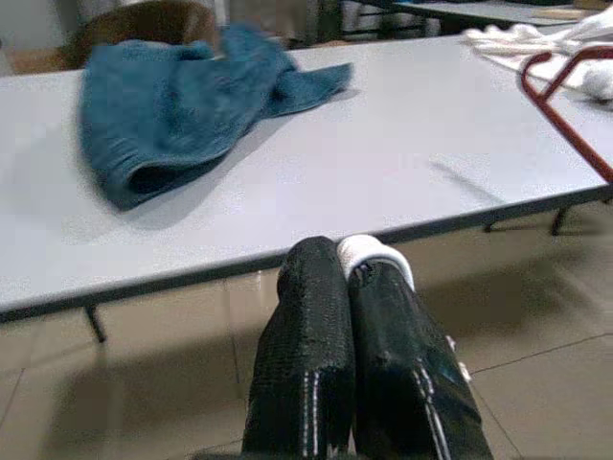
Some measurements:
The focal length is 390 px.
Check: the tabletop at (316, 181) nearer than 0.59 m to camera?
Yes
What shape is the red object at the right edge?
It is a thin, bent bar shape, like part of a frame or handle.
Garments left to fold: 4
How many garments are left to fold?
There are 4 garments left to fold.
What distance separates pixel (102, 93) from the camera?
Around 0.347 m
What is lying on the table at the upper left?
It is a crumpled piece of blue fabric.
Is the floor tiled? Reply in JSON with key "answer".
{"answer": "yes"}
What's the length of the vector from the tabletop at (316, 181) to pixel (208, 108)?
Around 0.134 m
